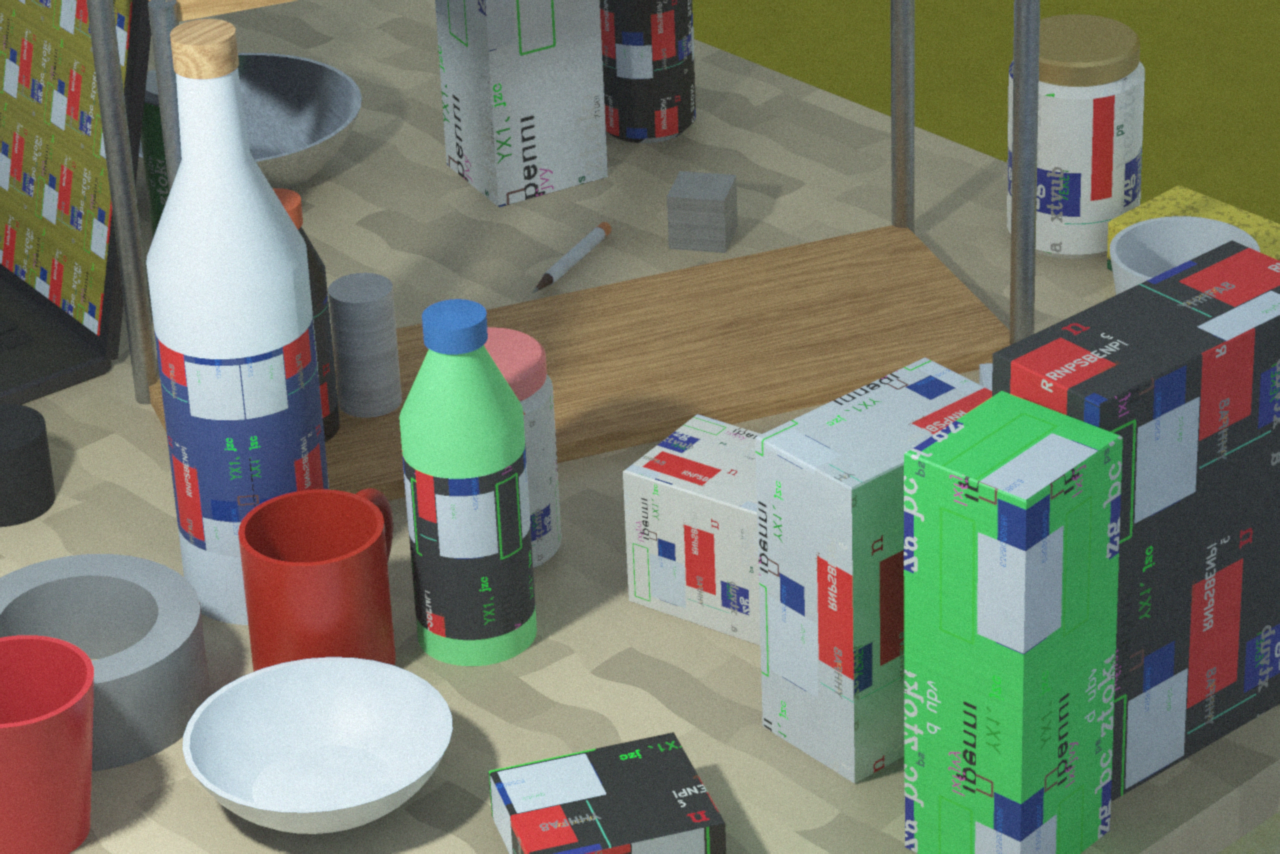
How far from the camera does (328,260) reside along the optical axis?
2.135m

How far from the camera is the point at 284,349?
173.5 centimetres

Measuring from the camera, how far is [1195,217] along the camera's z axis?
1.975m

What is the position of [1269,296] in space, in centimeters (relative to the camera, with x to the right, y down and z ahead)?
(27.7, -5.7, 160.7)

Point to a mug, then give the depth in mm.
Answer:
(318,577), 1703 mm

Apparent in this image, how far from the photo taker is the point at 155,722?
1700mm

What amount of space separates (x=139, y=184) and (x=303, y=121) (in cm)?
11.0

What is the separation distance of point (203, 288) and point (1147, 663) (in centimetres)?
46.9

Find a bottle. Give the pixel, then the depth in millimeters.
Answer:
(467, 496), 1713 millimeters

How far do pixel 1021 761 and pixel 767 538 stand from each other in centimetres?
17.2

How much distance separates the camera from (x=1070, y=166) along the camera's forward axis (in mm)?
2065

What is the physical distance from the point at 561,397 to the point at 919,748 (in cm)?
43.7

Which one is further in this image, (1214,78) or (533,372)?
(1214,78)

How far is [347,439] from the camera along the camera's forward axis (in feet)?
6.339

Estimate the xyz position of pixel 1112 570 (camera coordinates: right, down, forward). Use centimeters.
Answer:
(20.1, 6.1, 155.4)

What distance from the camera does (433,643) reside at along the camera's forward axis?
176.4 centimetres

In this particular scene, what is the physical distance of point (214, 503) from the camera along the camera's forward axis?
1.768m

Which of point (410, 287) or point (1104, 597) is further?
point (410, 287)

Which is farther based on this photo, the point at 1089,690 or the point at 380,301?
the point at 380,301
